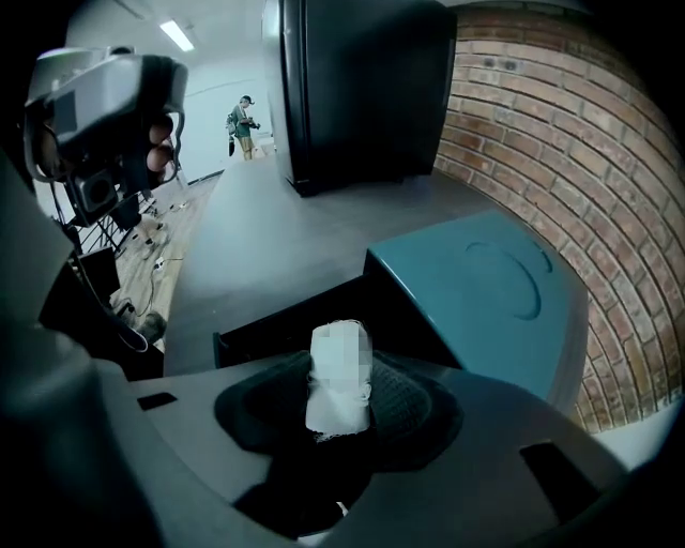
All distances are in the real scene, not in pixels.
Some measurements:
distance point (465, 148) to point (272, 187) - 64 centimeters
line length the dark open tray at (284, 318) to point (463, 263) - 14 centimeters
the dark open tray at (284, 318) range from camera - 11 centimeters
